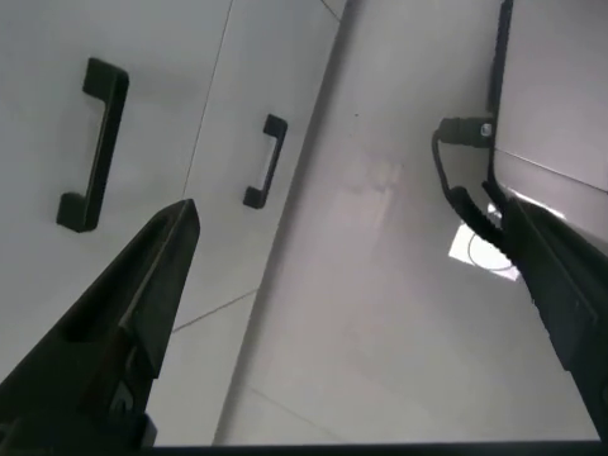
Operator: Which object has the greater depth, the spot at (456, 169) or the spot at (117, 43)?
Robot: The spot at (456, 169).
Operator: Depth reading at the spot at (169, 91)? A rough figure will do. Don't use digits.
Robot: Twenty-nine centimetres.
Operator: Would the spot at (23, 65) be more than 10 centimetres from the camera in this shot?
Robot: Yes.
Operator: So is the spot at (247, 96) further from the camera than 70 centimetres, would you say?
Robot: No.
Operator: How distant is the spot at (169, 91) from the spot at (23, 65)? A rough figure will do. Don't use digits.
Robot: Ten centimetres.
Operator: At what distance from the camera does the spot at (105, 202) appear? A rough figure will do. Don't use digits.
Robot: Twenty-eight centimetres.
